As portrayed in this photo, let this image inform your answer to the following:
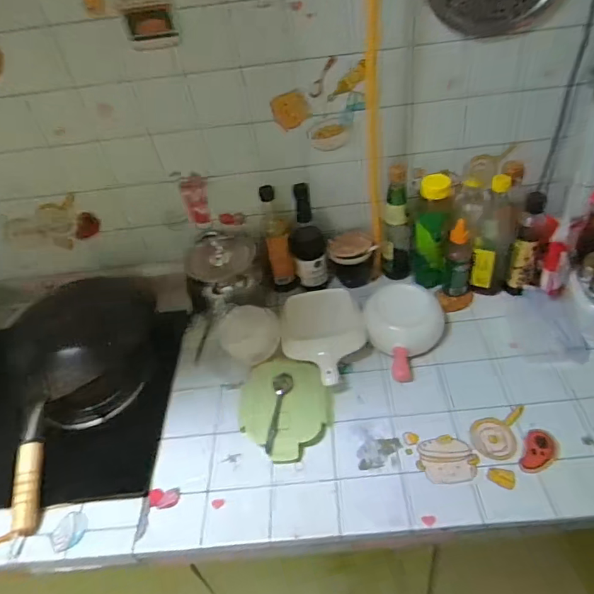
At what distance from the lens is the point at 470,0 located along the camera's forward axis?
728 mm

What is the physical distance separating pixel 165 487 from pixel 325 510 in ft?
0.834

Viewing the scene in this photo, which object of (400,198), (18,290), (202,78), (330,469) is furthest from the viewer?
(18,290)

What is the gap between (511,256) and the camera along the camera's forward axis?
0.907 metres

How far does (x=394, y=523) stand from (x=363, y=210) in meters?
0.561

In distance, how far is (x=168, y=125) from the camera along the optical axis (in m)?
0.887

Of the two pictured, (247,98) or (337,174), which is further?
(337,174)

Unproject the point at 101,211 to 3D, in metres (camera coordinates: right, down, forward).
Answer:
(-0.418, -0.182, 1.034)

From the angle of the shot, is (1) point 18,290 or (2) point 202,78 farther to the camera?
(1) point 18,290

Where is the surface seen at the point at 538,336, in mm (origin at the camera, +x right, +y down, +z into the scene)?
(448, 74, 877)

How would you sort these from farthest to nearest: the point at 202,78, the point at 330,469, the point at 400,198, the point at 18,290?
the point at 18,290 → the point at 400,198 → the point at 202,78 → the point at 330,469

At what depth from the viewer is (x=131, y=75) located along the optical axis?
0.826 meters

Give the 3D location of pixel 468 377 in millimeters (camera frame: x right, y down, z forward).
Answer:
(300, 140, 830)

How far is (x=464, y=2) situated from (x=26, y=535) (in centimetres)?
105.3

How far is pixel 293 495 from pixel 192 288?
0.442 m

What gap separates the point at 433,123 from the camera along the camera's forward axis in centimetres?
88.1

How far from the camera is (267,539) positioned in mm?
689

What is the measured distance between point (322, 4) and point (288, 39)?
75 mm

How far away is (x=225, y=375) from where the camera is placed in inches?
34.26

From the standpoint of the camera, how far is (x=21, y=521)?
73.4 centimetres

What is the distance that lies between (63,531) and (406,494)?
510mm

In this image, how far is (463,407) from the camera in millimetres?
801
